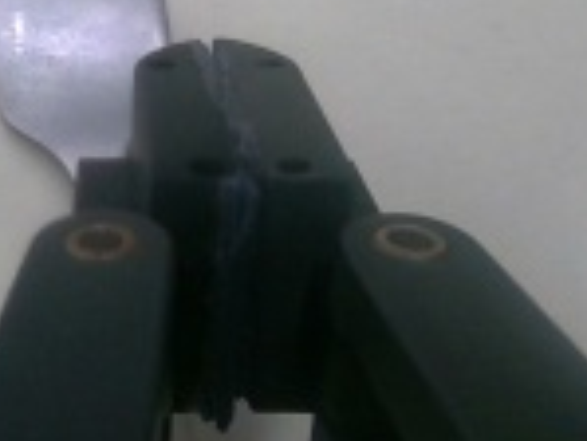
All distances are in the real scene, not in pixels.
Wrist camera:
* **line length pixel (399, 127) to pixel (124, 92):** 0.04 m
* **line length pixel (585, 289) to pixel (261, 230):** 0.06 m
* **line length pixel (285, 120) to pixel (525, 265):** 0.04 m
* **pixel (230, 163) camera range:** 0.08 m
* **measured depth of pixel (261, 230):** 0.08 m
